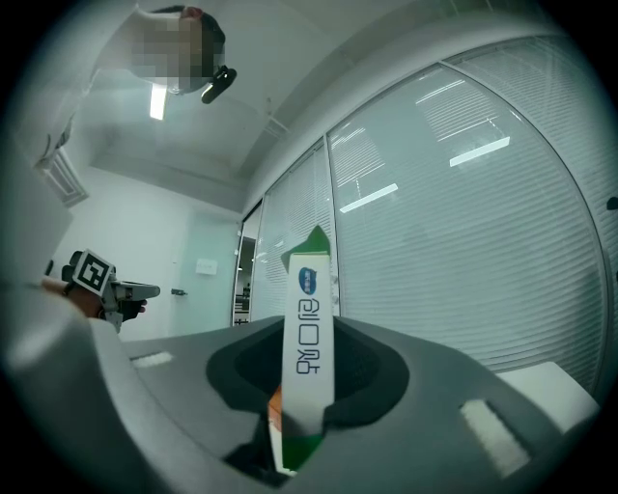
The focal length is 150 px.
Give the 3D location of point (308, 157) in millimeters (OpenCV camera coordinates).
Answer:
(-13, -765, 1177)

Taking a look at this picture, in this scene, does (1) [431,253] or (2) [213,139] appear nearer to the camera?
(1) [431,253]

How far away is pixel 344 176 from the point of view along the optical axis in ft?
2.58

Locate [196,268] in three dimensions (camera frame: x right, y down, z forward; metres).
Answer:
(-1.576, 0.341, 1.715)

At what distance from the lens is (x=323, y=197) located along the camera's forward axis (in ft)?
2.97

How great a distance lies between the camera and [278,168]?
153.2 centimetres

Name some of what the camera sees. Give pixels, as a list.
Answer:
- bandage box [309,338]

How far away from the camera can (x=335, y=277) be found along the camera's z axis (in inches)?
27.14

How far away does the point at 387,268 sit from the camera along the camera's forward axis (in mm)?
521

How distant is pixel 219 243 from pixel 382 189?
87.60 inches

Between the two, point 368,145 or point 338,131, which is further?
point 338,131

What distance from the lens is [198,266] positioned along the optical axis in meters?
1.74

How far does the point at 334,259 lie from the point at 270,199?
1167mm

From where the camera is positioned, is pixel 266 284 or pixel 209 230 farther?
pixel 209 230

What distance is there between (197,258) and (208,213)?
0.70 metres

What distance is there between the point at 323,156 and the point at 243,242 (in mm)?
2256

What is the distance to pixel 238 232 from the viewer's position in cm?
225.2

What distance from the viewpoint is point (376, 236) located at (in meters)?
0.58
